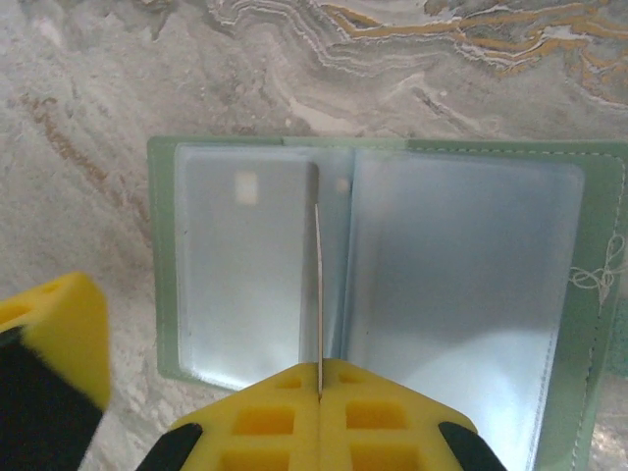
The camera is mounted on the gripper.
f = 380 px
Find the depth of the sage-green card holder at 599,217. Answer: About 101 mm.
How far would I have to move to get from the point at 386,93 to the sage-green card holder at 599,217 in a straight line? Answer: About 70 mm.
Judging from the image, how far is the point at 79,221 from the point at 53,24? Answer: About 95 mm.
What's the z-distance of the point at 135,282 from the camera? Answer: About 180 mm.
